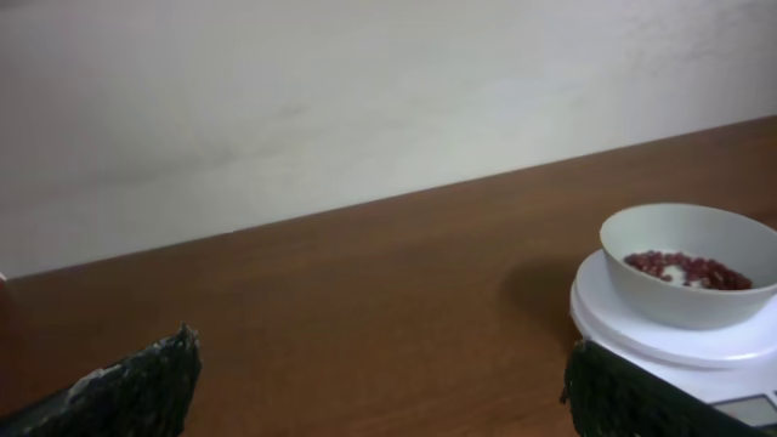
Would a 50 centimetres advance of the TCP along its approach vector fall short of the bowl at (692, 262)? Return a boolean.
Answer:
False
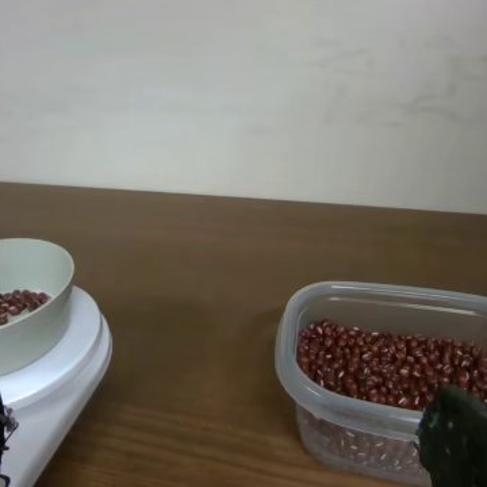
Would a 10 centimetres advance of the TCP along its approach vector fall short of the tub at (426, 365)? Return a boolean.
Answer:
True
